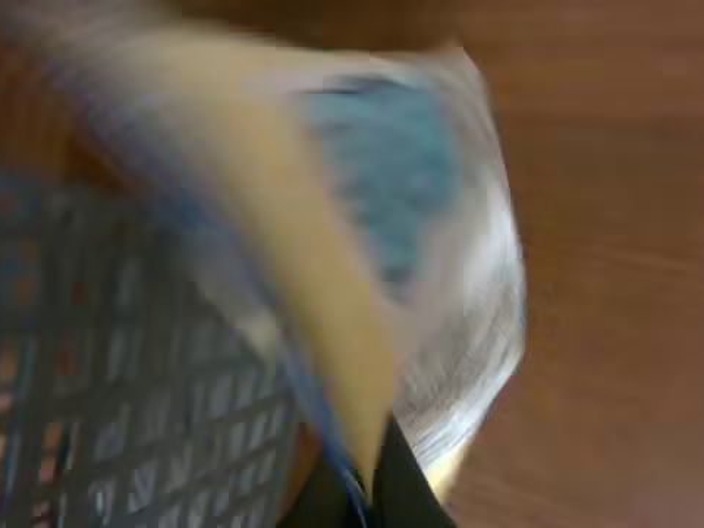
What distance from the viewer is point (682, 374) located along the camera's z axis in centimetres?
25.7

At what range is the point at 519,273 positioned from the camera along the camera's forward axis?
304 millimetres

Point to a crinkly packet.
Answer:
(405, 191)

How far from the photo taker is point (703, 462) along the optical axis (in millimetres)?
251

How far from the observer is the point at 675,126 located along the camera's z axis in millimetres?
262

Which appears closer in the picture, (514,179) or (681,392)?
(681,392)

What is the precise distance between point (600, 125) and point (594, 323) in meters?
0.12

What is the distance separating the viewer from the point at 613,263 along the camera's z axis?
0.28 metres

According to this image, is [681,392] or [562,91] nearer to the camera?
[681,392]

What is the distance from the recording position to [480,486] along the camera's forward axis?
1.026 ft

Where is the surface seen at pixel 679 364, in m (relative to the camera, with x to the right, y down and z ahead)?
(0.184, 0.056, 0.258)

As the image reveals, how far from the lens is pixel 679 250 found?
10.21 inches

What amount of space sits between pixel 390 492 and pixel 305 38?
1.325 ft

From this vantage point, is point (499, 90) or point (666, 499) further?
point (499, 90)

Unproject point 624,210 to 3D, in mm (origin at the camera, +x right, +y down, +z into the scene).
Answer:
(161, -32, 275)

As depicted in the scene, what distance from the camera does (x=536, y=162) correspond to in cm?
30.1

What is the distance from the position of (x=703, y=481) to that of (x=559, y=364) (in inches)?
3.70

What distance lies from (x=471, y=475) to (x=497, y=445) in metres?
0.03
